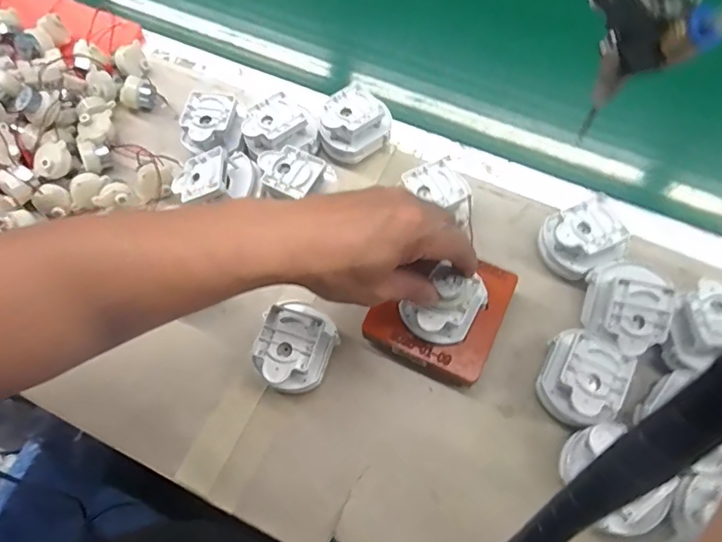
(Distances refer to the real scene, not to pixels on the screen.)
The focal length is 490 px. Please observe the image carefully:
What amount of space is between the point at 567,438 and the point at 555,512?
8.52 inches

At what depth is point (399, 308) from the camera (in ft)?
1.290

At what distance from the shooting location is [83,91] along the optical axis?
500 millimetres

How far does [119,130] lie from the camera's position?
1.671ft

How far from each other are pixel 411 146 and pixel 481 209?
9.7 cm

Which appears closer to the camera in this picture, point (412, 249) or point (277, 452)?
point (412, 249)

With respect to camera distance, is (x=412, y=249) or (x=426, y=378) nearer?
(x=412, y=249)

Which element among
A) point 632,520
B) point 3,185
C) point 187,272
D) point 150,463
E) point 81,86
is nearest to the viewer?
point 187,272

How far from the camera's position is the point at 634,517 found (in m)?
0.322

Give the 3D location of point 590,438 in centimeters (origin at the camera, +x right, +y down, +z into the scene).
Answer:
(16.4, 12.0, 35.4)

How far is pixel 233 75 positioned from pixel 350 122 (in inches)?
7.06

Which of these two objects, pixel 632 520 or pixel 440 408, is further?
pixel 440 408

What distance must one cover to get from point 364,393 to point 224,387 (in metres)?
0.113

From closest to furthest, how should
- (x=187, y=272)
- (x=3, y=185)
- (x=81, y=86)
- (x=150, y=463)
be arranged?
(x=187, y=272)
(x=150, y=463)
(x=3, y=185)
(x=81, y=86)

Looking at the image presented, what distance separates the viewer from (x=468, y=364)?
0.383 meters

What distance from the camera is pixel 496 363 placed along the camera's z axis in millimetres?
411

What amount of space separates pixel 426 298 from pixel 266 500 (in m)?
0.193

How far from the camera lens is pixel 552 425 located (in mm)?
381

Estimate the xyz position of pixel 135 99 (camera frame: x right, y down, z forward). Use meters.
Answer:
(-0.230, -0.175, 0.505)

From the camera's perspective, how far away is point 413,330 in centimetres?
39.0

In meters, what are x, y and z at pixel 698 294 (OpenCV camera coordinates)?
(0.259, 0.018, 0.380)

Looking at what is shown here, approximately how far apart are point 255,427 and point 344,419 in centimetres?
7.1

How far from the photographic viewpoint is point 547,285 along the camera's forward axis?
1.411ft
